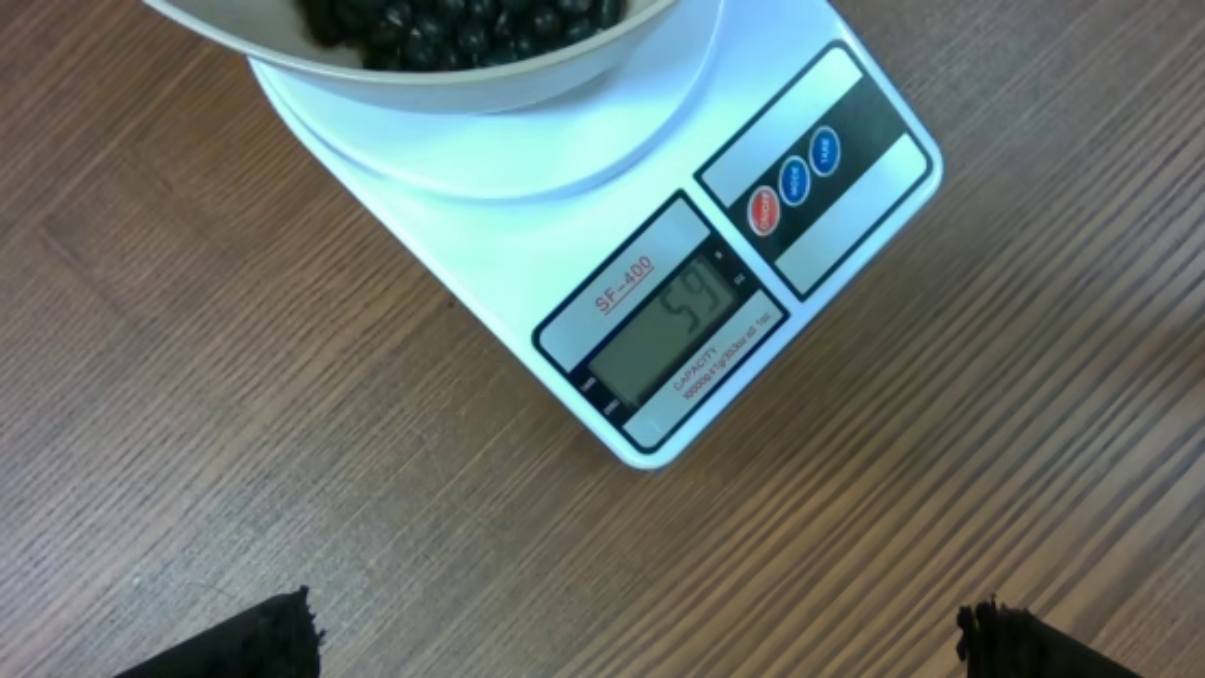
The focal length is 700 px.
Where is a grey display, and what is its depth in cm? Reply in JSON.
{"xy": [672, 322], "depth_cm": 22.6}
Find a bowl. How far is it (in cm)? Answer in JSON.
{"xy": [581, 61], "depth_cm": 14.2}
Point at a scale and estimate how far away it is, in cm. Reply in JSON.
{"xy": [644, 217], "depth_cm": 22.0}
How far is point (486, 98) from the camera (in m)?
0.147
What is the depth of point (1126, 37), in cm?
26.5
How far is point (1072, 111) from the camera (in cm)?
26.3
